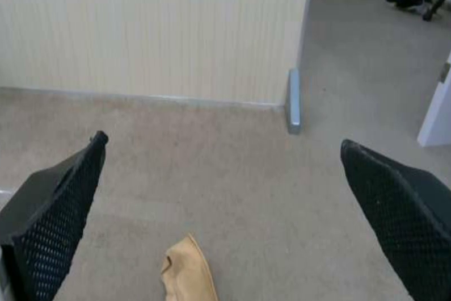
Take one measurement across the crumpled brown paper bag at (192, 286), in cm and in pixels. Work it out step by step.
True size ≈ 8.1 cm
Edge pixels: (165, 295), (212, 280)
Size in the image = √((212 − 165)² + (295 − 280)²) = 49 px
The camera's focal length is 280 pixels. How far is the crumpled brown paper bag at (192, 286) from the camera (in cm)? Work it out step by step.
Distance = focal length × true size / size in the image = 280 × 8.1 / 49 = 46.3 cm
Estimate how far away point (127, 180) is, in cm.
70.9
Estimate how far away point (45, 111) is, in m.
0.929
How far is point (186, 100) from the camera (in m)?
1.008
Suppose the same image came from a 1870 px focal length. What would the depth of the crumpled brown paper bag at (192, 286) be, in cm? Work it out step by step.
Distance = focal length × true size / size in the image = 1870 × 8.1 / 49 = 309.1 cm
